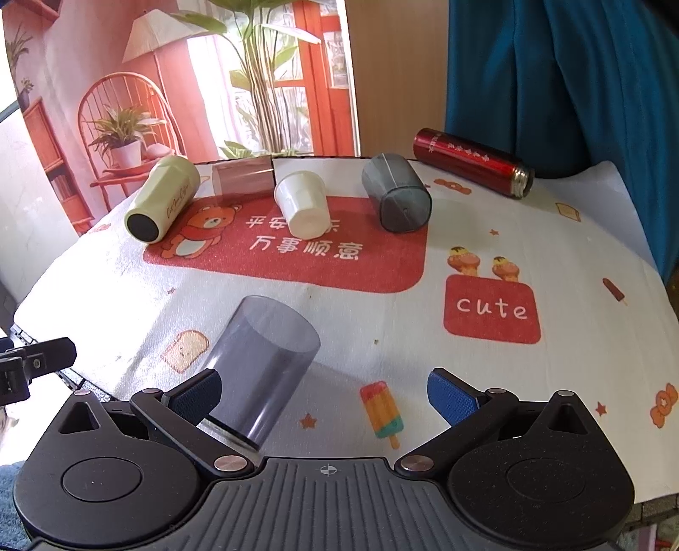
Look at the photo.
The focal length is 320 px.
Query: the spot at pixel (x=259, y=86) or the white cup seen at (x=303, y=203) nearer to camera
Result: The white cup seen at (x=303, y=203).
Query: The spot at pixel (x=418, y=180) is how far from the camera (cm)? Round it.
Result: 33 cm.
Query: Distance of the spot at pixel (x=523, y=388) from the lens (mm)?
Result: 206 mm.
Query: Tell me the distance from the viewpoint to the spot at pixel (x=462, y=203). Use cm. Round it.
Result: 39 cm.
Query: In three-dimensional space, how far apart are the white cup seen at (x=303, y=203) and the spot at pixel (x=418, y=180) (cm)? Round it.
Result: 13 cm.
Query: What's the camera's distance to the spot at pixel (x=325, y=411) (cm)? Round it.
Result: 22 cm.
